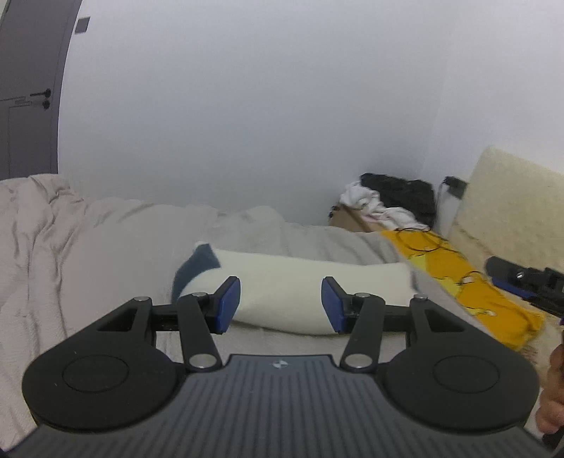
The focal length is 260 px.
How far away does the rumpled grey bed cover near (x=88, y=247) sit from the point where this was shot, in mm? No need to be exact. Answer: 531 mm.
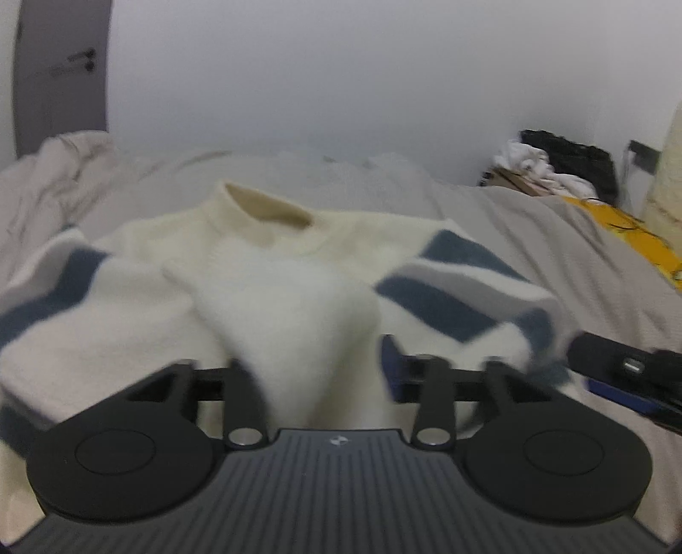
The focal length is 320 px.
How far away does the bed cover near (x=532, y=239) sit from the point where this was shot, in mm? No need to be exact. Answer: 457 mm.
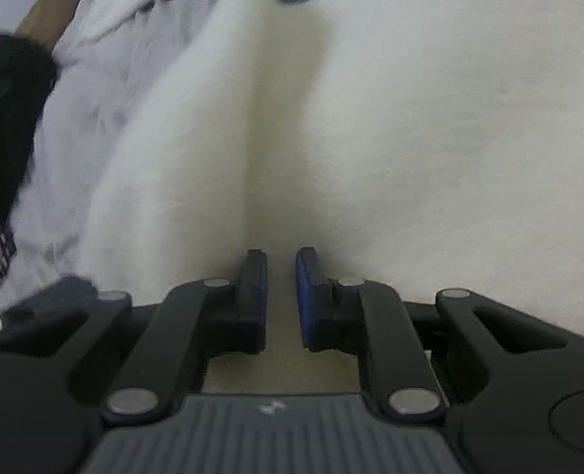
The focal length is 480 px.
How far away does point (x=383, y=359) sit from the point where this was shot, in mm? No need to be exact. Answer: 74 mm.
